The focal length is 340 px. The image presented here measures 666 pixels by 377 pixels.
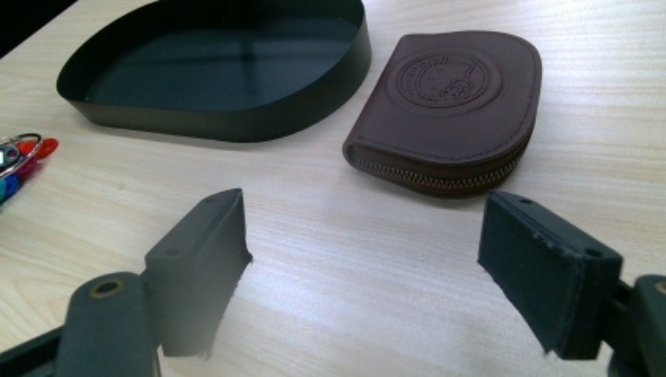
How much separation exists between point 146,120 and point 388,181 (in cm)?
19.0

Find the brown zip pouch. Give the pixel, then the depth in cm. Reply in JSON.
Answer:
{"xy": [457, 102], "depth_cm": 17.2}

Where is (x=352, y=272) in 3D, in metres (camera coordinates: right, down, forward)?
(0.010, 0.040, 0.162)

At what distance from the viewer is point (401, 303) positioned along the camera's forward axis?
148 millimetres

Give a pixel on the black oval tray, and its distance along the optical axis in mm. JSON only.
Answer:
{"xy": [237, 118], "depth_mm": 216}

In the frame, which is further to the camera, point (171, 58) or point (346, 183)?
point (171, 58)

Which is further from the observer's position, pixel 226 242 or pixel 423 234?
pixel 423 234

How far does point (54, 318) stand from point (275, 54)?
0.236 meters

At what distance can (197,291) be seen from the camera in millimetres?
68

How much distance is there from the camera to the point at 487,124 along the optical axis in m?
0.160

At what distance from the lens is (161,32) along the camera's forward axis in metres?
0.369

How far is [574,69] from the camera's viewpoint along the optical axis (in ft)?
0.658

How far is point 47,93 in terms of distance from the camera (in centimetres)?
36.1

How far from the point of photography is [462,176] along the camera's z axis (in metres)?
0.156

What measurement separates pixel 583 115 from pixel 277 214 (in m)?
0.174

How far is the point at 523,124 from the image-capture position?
6.13 inches

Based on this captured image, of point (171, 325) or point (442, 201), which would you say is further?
point (442, 201)

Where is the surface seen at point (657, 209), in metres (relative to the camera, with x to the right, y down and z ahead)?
(0.139, 0.009, 0.145)

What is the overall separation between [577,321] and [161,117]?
259 millimetres
